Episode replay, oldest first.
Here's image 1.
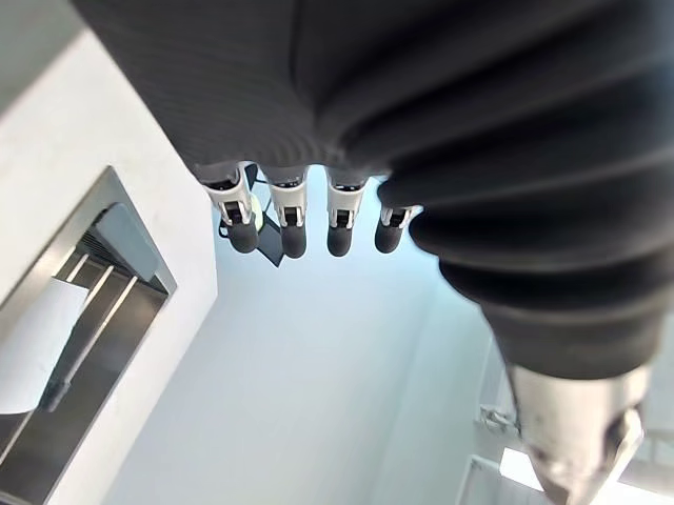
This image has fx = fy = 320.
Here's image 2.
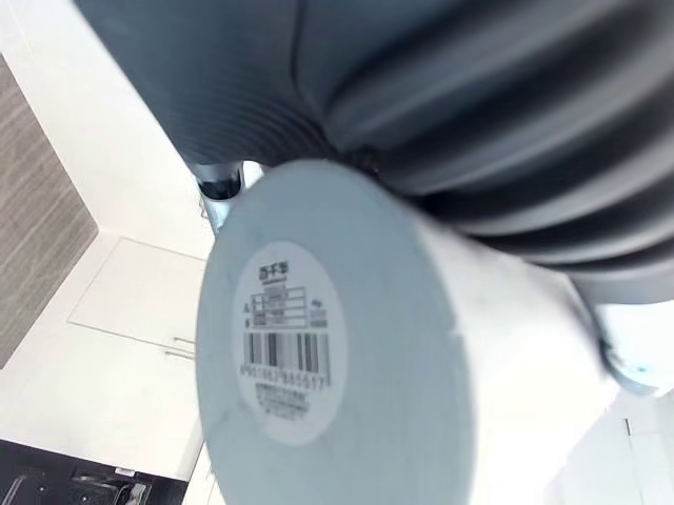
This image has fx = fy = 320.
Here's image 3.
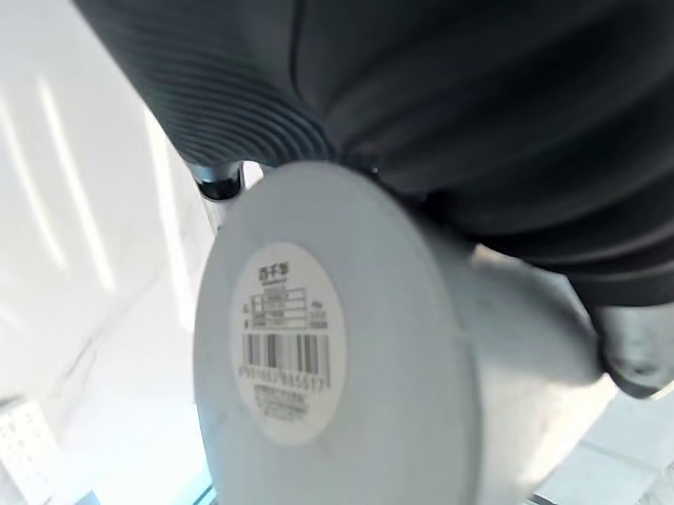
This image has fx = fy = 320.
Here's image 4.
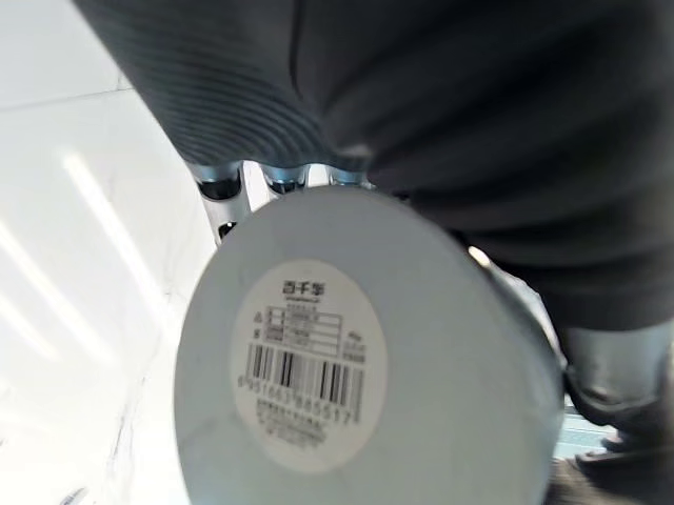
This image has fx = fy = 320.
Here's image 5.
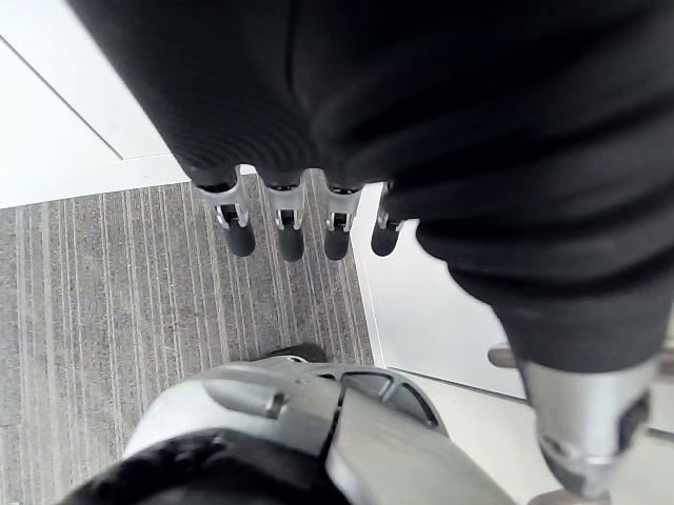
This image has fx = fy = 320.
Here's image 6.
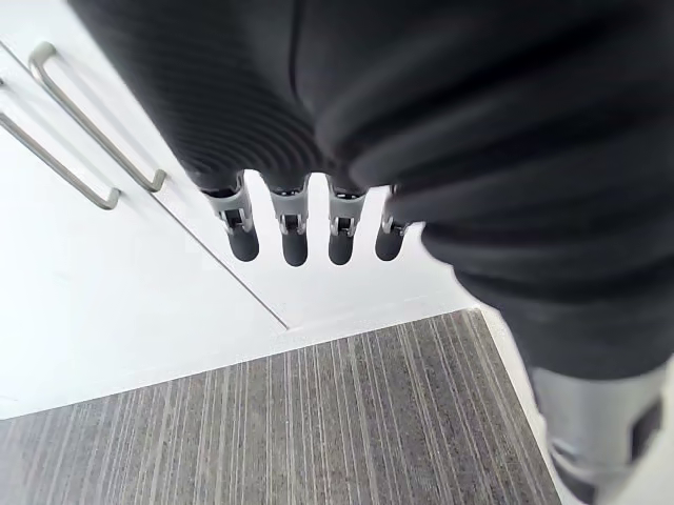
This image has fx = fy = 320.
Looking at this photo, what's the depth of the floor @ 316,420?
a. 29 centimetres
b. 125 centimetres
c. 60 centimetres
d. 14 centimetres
c

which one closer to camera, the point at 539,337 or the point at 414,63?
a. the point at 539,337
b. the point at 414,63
b

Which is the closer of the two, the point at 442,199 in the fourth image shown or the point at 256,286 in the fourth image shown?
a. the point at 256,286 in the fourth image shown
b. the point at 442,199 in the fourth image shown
b

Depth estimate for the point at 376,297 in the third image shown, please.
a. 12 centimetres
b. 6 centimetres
b

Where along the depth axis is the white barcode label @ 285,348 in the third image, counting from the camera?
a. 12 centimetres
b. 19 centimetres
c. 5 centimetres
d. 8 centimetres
d

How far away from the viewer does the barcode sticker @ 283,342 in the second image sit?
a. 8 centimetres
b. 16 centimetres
a

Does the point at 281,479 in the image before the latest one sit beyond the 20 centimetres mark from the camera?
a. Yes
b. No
b

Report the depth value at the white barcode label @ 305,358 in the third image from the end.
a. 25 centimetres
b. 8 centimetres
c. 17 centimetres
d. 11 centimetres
b

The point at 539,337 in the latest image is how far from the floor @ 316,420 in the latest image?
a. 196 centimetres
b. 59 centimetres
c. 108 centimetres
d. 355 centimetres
b

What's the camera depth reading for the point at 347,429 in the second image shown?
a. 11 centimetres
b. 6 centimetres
b

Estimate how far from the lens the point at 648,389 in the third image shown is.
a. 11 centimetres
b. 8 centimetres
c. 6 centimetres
b

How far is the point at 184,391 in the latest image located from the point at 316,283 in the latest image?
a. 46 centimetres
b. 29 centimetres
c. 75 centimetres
a

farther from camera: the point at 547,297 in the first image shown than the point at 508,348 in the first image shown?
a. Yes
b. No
b

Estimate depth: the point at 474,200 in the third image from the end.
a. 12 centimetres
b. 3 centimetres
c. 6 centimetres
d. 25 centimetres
c

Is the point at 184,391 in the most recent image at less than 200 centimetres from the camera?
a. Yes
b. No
a

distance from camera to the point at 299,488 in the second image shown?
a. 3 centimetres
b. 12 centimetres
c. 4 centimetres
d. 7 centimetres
d

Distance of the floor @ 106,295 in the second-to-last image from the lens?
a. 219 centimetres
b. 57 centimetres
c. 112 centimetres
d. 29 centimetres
b

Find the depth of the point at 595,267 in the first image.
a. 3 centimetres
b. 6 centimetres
b

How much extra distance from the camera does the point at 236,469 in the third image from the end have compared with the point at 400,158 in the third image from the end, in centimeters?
2 centimetres

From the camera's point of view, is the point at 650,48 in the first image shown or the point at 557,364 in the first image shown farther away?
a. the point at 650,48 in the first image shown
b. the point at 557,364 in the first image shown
b

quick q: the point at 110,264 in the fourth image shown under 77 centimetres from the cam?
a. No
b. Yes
b

